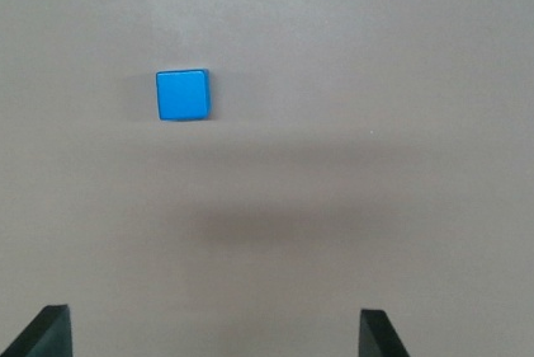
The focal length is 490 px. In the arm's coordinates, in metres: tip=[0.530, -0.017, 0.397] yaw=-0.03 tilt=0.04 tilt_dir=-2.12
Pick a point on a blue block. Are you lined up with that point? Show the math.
Blue block: at (182, 88)
Where the gripper would land: (245, 140)
Offset right in the image ≈ -0.063 m
Offset up in the image ≈ 0.062 m
Image right, in the arm's axes = (cos(yaw), sin(yaw)) = (cos(-0.03), sin(-0.03)) = (1.000, -0.030)
Image up, in the arm's axes = (-sin(yaw), cos(yaw)) = (0.030, 1.000)
Move = offset right · image right + offset up · image up = -0.063 · (1.000, -0.030) + 0.062 · (0.030, 1.000) = (-0.061, 0.064) m
New position = tip + move = (0.530, -0.017) + (-0.061, 0.064) = (0.469, 0.047) m
Length of the move = √((-0.061)² + 0.064²) = 0.088 m
Lined up (within 0.02 m)? 0.088 ≥ 0.02, so no
